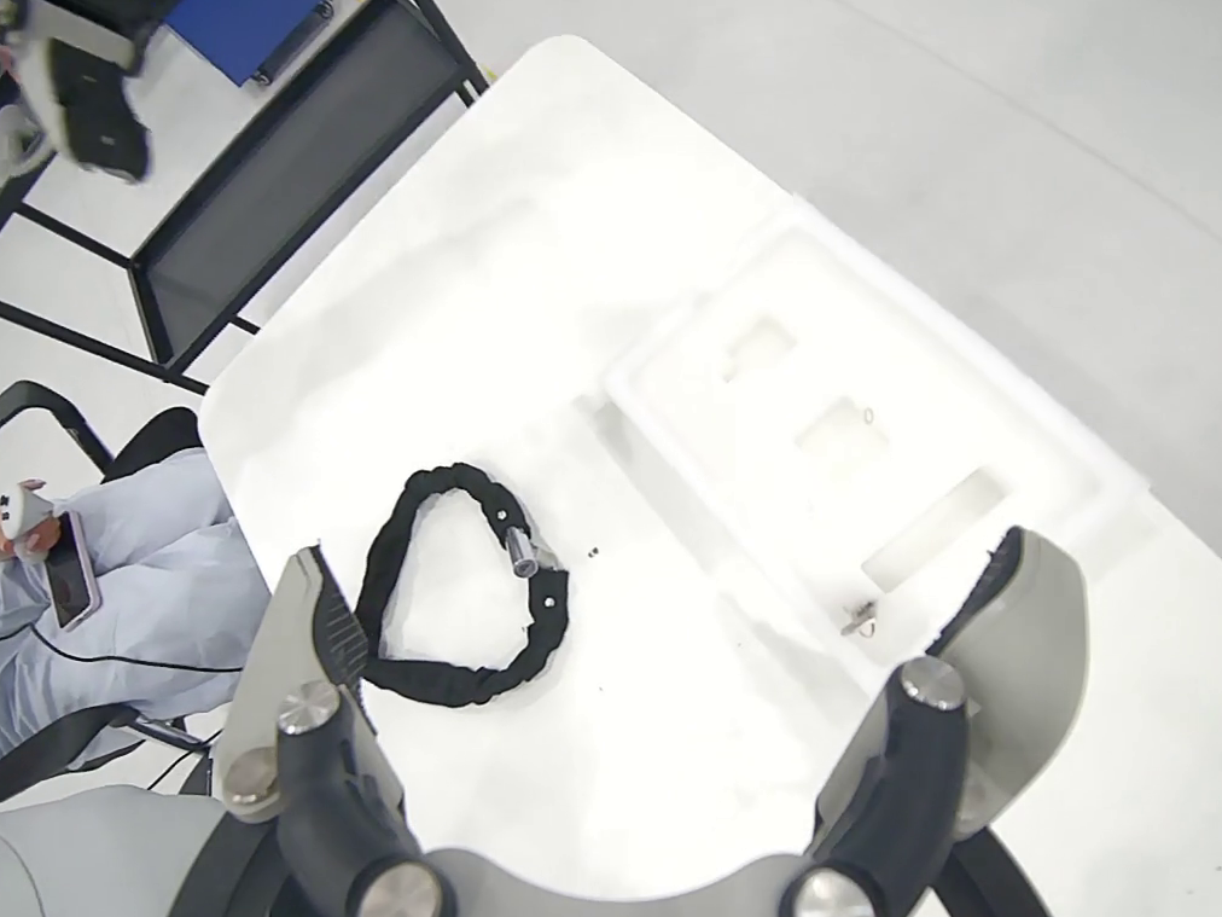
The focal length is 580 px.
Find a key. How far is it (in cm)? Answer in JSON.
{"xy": [857, 619], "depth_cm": 36.2}
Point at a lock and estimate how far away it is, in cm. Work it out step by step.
Position in the image: (443, 677)
Edges: (441, 706), (493, 480)
Apparent size = √((493 − 441)² + (706 − 480)²) = 232 px
Real size ≈ 18.8 cm
Depth = focal length × real size / apparent size = 580 × 18.8 / 232 = 47.0 cm
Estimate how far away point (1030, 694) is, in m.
0.074
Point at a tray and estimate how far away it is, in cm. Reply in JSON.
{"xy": [973, 386], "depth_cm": 36.4}
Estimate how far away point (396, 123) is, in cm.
92.2
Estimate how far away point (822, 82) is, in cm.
117.8
